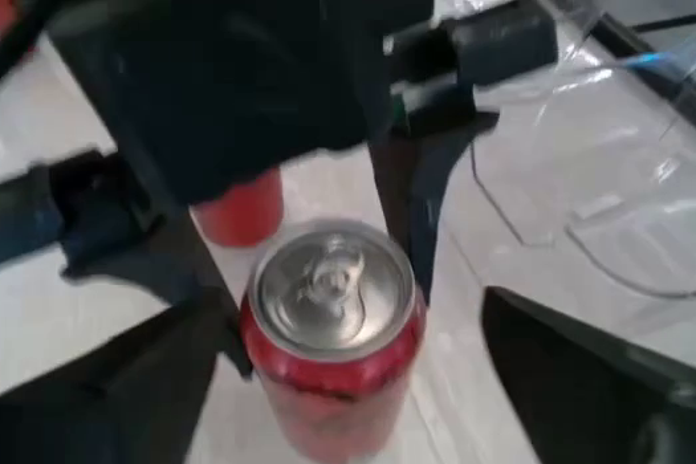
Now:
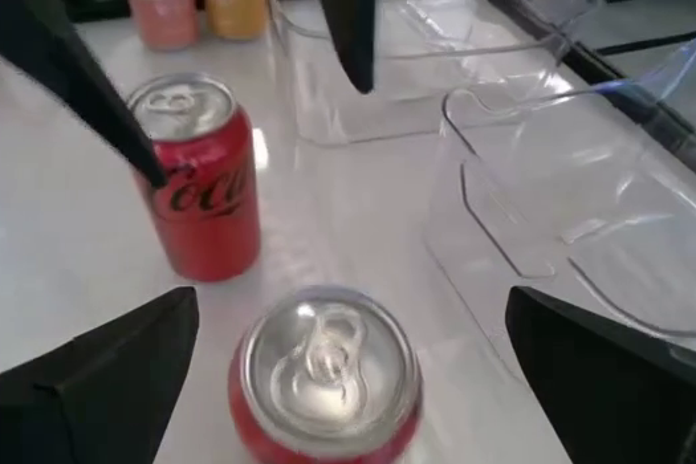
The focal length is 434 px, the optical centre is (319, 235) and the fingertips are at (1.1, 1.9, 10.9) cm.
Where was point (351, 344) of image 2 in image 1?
[354, 269]
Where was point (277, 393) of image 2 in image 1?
[284, 311]
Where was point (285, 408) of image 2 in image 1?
[290, 324]
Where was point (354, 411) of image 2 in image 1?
[350, 329]
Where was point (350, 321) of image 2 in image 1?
[353, 249]
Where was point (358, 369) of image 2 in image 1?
[358, 291]
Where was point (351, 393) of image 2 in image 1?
[350, 314]
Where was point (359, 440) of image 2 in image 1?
[353, 350]
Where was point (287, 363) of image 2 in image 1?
[294, 288]
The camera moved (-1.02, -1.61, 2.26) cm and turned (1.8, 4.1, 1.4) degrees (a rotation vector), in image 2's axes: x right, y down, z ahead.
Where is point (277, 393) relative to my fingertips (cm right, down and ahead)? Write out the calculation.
Match in image 1: (284, 311)
Lens distortion: small
Without the rotation = (284, 311) rotated by (-1.8, -4.1, -1.4) degrees = (254, 327)
Shift in y = 327 - 393 = -66 px
Pixels from centre = 327 - 235 = 92 px
Depth = (focal length * move down - pixels from centre * move ahead) / shift = (434 * (-1.61) - 92 * 2.26) / (-66) = (-698.74 - 207.92) / (-66) = -906.66 / (-66) = 13.7 cm
Right of the camera = (x - centre x) * depth / focal length = (277 - 319) * 13.7 / 434 = -1.3 cm
Down from the camera = (y - centre y) * depth / focal length = (393 - 235) * 13.7 / 434 = 5.0 cm
From the fingertips = (right, down, depth) - fingertips = (-1.3, 5.0, 13.7) - (1.1, 1.9, 10.9) = (-2.4, 3.1, 2.8) cm
Would closing now pinch that exact spot? no
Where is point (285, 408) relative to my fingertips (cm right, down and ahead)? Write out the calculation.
Match in image 1: (290, 324)
Lens distortion: small
Without the rotation = (290, 324) rotated by (-1.8, -4.1, -1.4) degrees = (261, 340)
Shift in y = 340 - 408 = -68 px
Pixels from centre = 340 - 235 = 105 px
Depth = (focal length * move down - pixels from centre * move ahead) / shift = (434 * (-1.61) - 105 * 2.26) / (-68) = (-698.74 - 237.3) / (-68) = -936.04 / (-68) = 13.8 cm
Right of the camera = (x - centre x) * depth / focal length = (285 - 319) * 13.8 / 434 = -1.1 cm
Down from the camera = (y - centre y) * depth / focal length = (408 - 235) * 13.8 / 434 = 5.5 cm
From the fingertips = (right, down, depth) - fingertips = (-1.1, 5.5, 13.8) - (1.1, 1.9, 10.9) = (-2.2, 3.6, 2.9) cm
Would closing now pinch that exact spot? no
